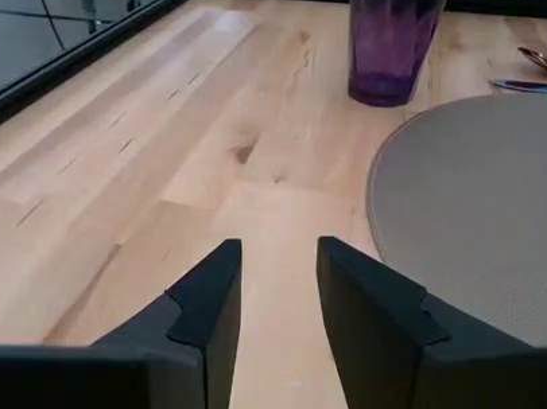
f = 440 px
In the gripper's forward direction, the gap from the tips to the teal-handled knife @ [513, 85] measures 34.0 cm.
The side of the gripper that the teal-handled knife @ [513, 85] is on is the right.
